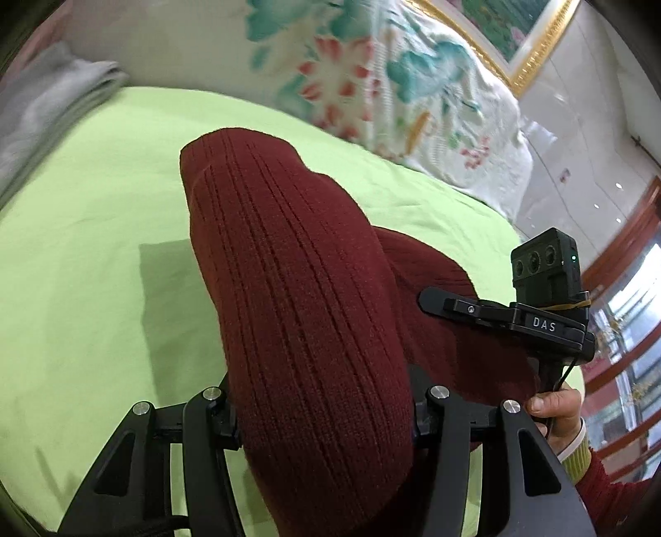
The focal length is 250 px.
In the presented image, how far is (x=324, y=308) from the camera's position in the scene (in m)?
0.08

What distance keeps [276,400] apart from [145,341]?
0.14m

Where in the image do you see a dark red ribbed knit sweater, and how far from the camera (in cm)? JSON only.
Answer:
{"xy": [288, 298], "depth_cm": 8.1}

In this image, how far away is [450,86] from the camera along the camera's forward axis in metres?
0.43

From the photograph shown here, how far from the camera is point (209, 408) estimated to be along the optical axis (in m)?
0.07

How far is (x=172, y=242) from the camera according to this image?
0.671 feet

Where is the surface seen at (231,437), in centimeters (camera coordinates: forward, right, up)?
(6.5, -2.9, -5.0)

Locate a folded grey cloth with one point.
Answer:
(45,111)

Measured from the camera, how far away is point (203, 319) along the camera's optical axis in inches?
7.14

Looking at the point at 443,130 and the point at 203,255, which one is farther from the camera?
the point at 443,130

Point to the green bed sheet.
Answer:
[83, 289]

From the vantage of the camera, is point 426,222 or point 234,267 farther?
point 426,222

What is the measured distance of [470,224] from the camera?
1.879 feet

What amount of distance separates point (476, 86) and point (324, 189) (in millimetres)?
697

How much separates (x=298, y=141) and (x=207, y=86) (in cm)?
21.0

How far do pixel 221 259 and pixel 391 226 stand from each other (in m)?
0.36

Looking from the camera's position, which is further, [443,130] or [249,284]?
[443,130]

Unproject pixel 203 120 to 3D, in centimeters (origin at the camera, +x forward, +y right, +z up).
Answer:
(29.9, -18.4, 23.7)

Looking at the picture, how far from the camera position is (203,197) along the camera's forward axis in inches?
4.45

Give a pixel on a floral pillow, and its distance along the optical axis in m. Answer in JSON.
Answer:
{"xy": [393, 83], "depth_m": 0.400}

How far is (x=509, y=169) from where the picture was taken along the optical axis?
0.66m
